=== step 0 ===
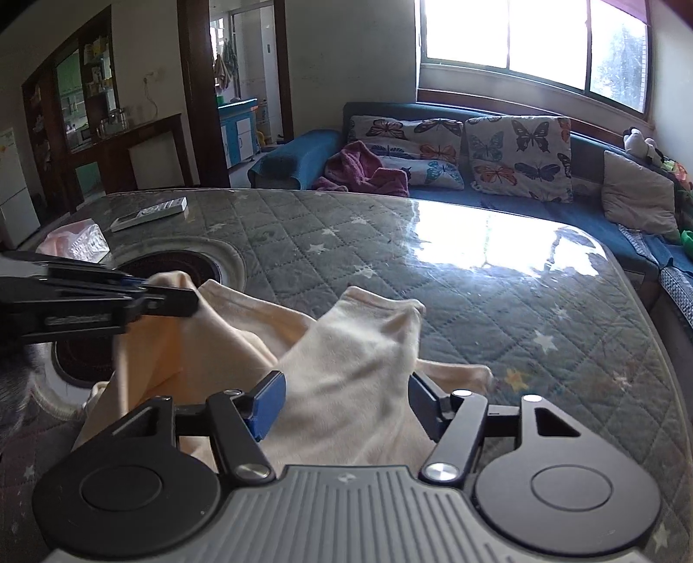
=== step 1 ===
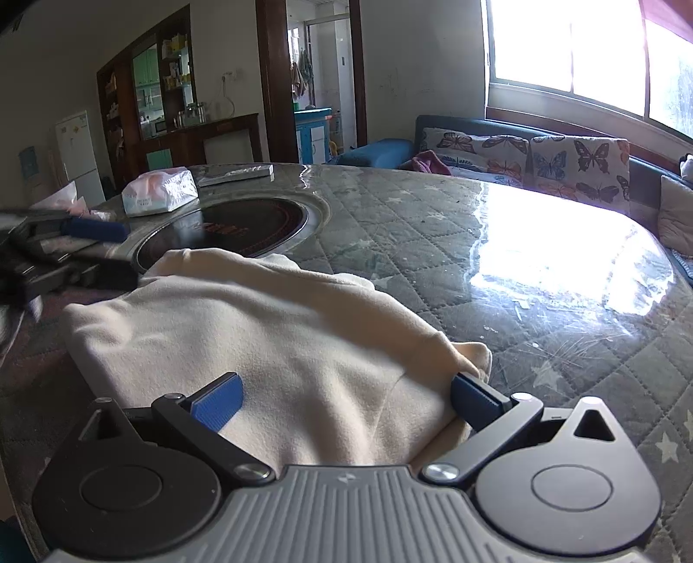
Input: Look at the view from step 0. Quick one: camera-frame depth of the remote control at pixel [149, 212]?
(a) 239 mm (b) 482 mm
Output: (b)
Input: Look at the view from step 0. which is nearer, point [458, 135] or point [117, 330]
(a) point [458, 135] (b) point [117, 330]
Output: (b)
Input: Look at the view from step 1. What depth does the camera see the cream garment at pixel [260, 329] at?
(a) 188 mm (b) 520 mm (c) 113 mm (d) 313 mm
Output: (a)
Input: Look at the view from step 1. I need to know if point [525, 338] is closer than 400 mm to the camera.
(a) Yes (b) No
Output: (a)
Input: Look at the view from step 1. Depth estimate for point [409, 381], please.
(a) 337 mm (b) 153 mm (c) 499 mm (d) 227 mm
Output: (b)
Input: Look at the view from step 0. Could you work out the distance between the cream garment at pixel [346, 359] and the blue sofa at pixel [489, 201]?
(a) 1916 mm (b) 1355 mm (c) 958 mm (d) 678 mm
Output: (b)
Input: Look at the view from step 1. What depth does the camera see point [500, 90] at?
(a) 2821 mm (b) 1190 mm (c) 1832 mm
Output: (c)
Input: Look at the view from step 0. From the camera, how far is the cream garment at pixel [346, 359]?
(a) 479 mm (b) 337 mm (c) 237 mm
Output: (c)
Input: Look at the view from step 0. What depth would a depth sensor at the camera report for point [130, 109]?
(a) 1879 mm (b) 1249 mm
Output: (a)
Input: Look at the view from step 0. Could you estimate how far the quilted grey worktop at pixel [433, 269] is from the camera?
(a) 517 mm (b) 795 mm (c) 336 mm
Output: (c)
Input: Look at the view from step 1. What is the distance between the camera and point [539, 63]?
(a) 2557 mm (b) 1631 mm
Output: (b)
